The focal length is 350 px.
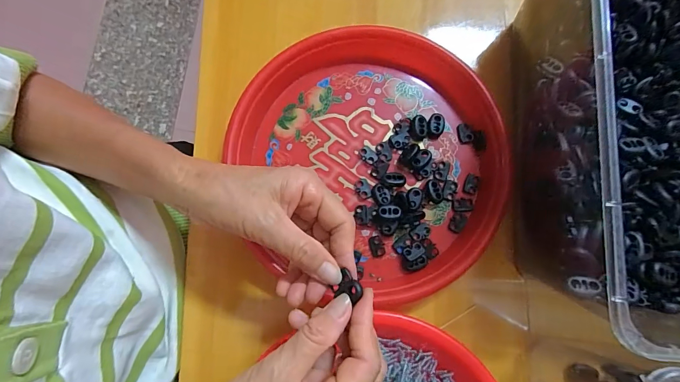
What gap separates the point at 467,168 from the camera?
12.68 inches

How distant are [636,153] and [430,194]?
0.152 metres

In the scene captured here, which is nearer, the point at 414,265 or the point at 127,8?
the point at 414,265

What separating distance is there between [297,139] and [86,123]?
165mm

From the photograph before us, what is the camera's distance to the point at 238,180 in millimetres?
229

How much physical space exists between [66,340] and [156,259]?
0.289 feet

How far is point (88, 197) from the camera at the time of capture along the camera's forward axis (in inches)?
10.96

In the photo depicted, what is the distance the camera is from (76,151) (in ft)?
0.879

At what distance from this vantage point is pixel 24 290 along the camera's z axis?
18.9cm

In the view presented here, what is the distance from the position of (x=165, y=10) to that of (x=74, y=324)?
0.936m

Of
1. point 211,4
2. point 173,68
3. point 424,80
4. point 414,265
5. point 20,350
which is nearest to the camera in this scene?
point 20,350

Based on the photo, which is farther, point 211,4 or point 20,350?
point 211,4

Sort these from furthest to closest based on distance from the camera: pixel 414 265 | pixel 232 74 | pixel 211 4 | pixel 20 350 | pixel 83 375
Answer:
1. pixel 232 74
2. pixel 211 4
3. pixel 414 265
4. pixel 83 375
5. pixel 20 350

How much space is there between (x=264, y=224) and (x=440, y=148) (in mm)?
185

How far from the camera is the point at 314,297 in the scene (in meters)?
0.237

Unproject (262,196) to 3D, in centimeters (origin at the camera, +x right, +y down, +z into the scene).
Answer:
(-5.0, 0.3, 22.5)

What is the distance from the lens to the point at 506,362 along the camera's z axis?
29.8 cm

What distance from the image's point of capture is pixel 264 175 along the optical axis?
23.2 centimetres

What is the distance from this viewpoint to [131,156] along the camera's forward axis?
25.0 centimetres

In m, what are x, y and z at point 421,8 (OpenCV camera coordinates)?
(0.090, -0.200, 0.385)

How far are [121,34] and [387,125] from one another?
35.81 inches

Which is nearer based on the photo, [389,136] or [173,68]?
[389,136]

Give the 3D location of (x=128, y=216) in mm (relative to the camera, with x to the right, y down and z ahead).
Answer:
(-186, 23, 308)
